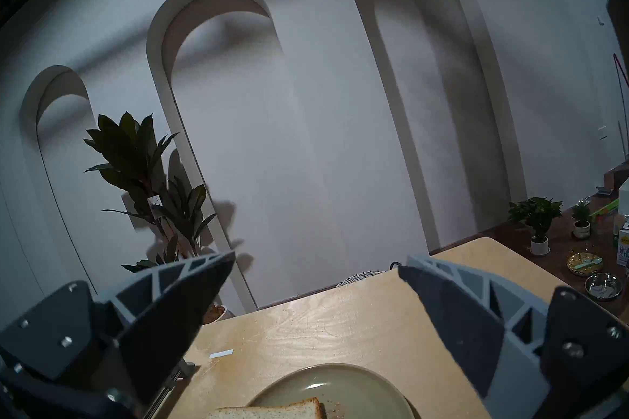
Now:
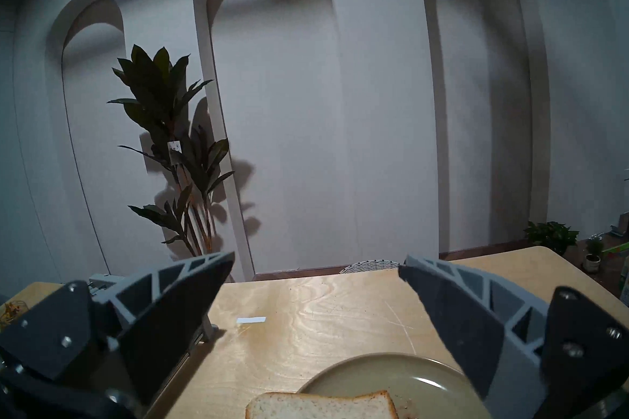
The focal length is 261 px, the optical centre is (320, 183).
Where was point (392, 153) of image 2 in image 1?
[362, 166]
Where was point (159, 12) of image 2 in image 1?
[118, 77]
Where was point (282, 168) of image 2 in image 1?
[262, 201]
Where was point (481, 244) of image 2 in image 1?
[469, 234]
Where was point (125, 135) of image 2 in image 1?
[107, 199]
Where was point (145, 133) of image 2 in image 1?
[125, 193]
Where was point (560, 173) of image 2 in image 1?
[530, 150]
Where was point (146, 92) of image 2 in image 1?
[118, 156]
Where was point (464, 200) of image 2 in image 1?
[443, 195]
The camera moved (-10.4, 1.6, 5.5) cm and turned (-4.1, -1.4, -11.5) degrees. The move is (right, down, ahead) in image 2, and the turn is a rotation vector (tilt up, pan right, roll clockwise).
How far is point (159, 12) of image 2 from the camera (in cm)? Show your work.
Same point in image 1: (118, 77)
Lens distortion: too large to triangulate
Depth by eye ~ 135.6 cm
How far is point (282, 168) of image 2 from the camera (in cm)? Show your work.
Same point in image 1: (262, 201)
Lens distortion: small
Without the rotation = (262, 201) rotated by (4.1, 1.4, 11.5) degrees = (268, 171)
Shift in x = 268 - 282 = -14 px
Pixels from centre = 268 - 320 = -52 px
Depth = (focal length * move right - pixels from centre * move ahead) / shift = (261 * (-10.4) - (-52) * 5.5) / (-14) = (-2714.4 - (-286)) / (-14) = -2428.4 / (-14) = 173.5 cm
